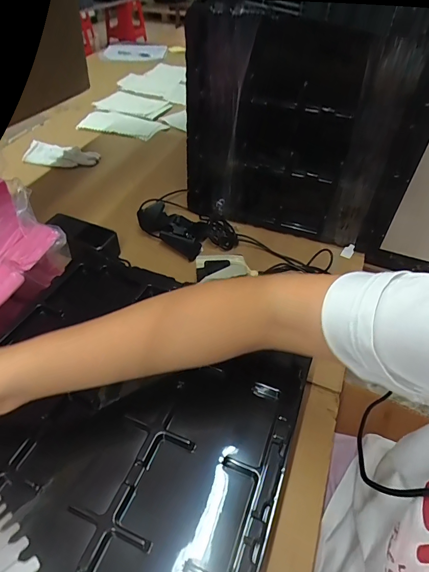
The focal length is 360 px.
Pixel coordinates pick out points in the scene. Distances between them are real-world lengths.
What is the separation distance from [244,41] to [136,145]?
0.500m

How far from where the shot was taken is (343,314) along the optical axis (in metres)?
0.269

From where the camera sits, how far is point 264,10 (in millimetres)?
476

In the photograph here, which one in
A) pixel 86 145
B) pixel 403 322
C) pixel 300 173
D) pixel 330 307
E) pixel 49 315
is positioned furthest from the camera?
pixel 86 145

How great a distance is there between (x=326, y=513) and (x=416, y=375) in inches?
12.69

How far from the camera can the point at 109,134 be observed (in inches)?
37.11

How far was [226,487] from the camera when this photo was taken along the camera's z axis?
35.9 cm

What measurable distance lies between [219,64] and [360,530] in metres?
0.616

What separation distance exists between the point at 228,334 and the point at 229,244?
364 millimetres

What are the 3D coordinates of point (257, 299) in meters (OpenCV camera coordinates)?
(0.038, 0.012, 0.322)

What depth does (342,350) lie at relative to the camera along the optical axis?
280 mm

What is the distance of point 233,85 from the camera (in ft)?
1.819

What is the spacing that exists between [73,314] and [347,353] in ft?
1.085

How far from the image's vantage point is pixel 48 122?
99.7cm

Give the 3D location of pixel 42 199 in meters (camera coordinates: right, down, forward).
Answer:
(-0.406, -0.204, 0.853)

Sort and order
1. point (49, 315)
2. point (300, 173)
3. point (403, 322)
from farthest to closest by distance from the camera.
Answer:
point (300, 173) > point (49, 315) > point (403, 322)

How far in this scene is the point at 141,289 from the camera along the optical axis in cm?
46.3

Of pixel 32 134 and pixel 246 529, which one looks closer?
pixel 246 529

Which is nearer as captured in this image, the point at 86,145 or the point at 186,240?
the point at 186,240

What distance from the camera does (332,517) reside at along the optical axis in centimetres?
46.6

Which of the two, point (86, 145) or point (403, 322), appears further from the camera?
point (86, 145)

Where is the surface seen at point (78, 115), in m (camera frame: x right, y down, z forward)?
(-0.393, -0.493, 1.042)

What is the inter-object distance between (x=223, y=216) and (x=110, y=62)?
3.611 feet
